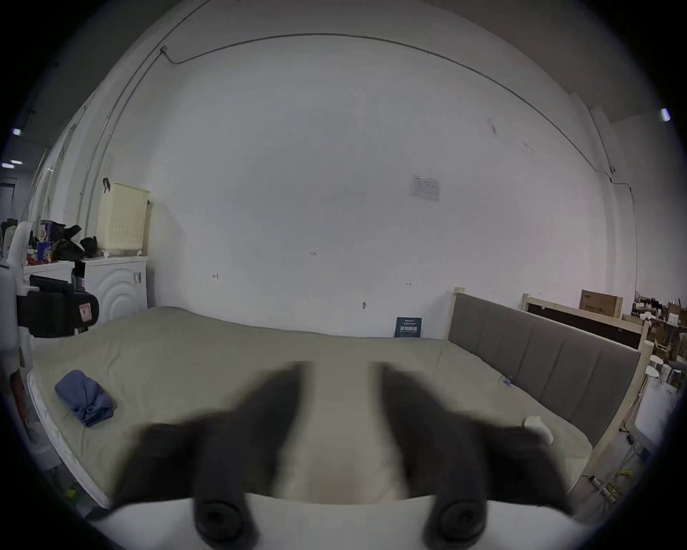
the spot at [500, 386] depth value: 554 mm
the spot at [479, 193] observed depth: 1202 mm
distance from camera to the spot at [443, 229]: 1213 mm
